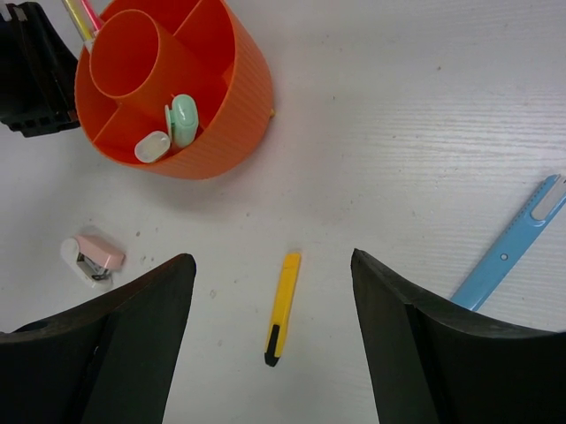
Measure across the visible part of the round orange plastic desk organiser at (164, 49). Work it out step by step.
Physical size ~ 16.0 cm
Opposite edges: (75, 89), (271, 89)
Size in the image = 271 - 75 = 196 px
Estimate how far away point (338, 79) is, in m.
0.31
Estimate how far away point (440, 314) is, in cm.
7.9
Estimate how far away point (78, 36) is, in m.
0.42
